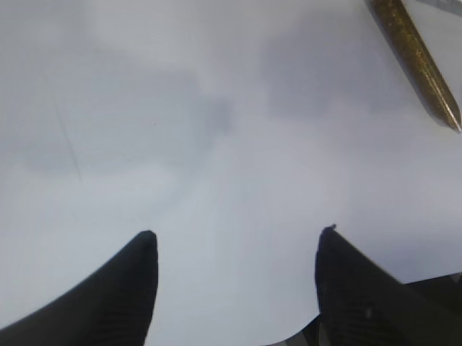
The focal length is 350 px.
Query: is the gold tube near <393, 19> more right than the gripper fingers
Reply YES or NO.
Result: YES.
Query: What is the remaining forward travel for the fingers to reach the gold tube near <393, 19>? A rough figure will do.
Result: 12 centimeters.
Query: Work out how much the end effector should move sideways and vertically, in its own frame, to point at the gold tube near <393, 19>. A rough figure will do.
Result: Right: 9 centimeters and up: 7 centimeters.
